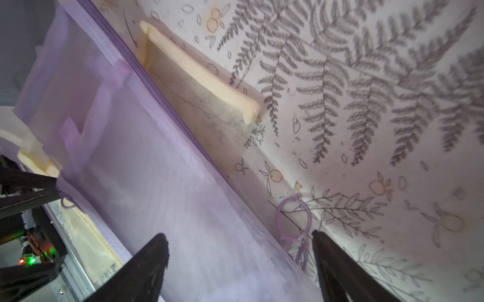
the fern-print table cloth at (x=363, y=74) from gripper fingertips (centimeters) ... 11
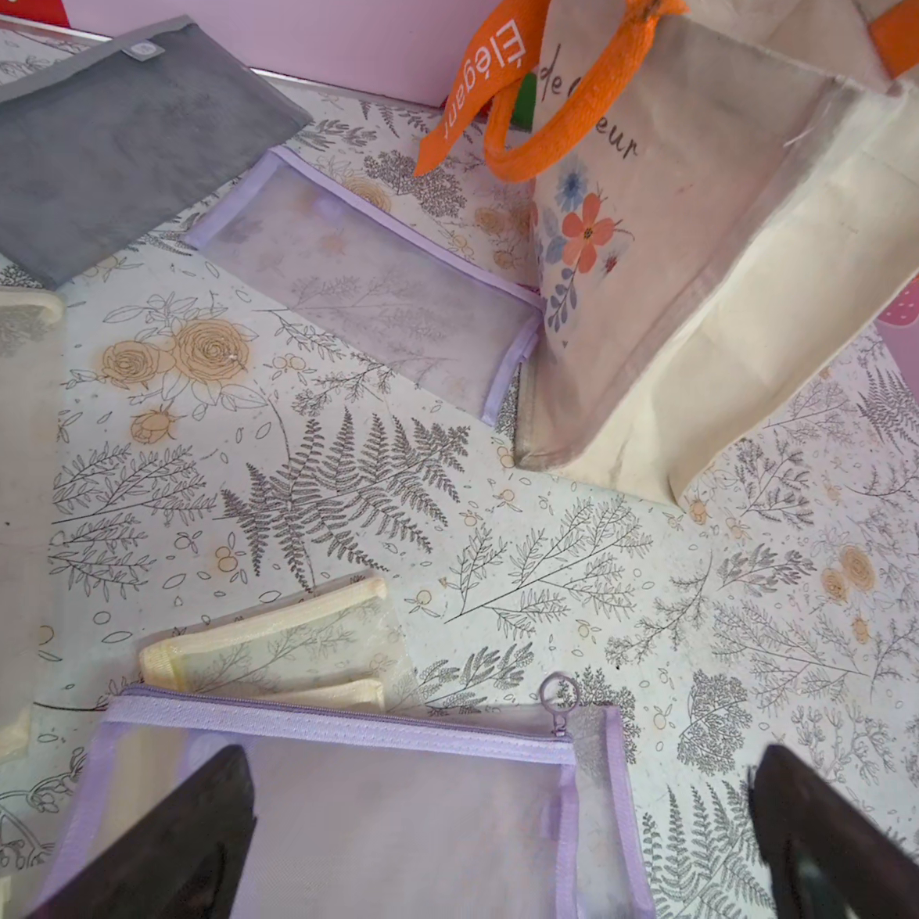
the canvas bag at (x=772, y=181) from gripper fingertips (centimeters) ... 22
